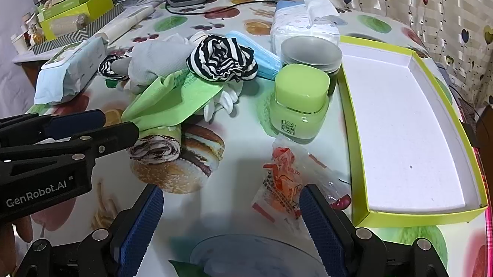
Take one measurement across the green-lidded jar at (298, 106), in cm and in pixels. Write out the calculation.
True size ≈ 6.7 cm
Edge pixels: (292, 137), (307, 65)
Size in pixels = √((307 − 292)² + (137 − 65)²) = 74 px
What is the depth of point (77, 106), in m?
0.30
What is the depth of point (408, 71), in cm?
28.3
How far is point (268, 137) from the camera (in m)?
0.23
